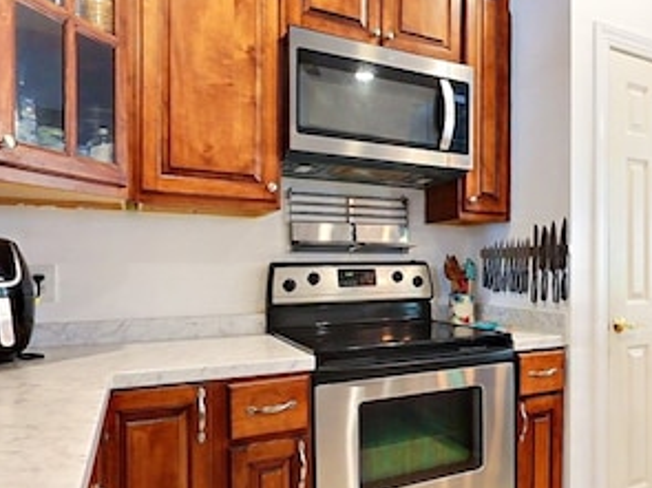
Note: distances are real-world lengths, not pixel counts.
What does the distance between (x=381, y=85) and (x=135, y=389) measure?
133 centimetres

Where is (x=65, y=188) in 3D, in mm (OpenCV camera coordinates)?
(-664, -137, 1561)

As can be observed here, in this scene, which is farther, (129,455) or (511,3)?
(511,3)

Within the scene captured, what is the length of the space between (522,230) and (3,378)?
184 cm

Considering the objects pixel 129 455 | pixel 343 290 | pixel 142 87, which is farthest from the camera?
pixel 343 290

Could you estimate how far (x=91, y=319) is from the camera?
201 cm

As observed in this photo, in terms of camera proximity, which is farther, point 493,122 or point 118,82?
point 493,122

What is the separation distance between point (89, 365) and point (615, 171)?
6.48ft

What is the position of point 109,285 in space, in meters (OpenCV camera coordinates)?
(-0.74, 0.16, 2.05)

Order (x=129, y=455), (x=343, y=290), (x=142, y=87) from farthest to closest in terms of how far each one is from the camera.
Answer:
(x=343, y=290) → (x=142, y=87) → (x=129, y=455)

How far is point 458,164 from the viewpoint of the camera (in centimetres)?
213

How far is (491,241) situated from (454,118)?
2.05ft

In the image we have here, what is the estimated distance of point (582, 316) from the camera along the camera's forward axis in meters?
2.00

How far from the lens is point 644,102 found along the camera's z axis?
2172 millimetres

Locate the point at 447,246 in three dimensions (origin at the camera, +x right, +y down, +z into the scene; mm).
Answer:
(601, 18, 2550)

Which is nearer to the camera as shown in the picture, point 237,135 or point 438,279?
point 237,135

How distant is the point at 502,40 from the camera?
2.34 metres

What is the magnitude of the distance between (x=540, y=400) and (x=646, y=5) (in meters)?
1.71

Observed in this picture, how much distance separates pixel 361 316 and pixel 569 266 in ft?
2.84

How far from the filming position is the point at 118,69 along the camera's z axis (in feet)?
5.49

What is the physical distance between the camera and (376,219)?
7.94 ft

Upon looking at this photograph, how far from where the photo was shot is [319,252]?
92.0 inches

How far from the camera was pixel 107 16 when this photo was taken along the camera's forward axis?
1649 mm
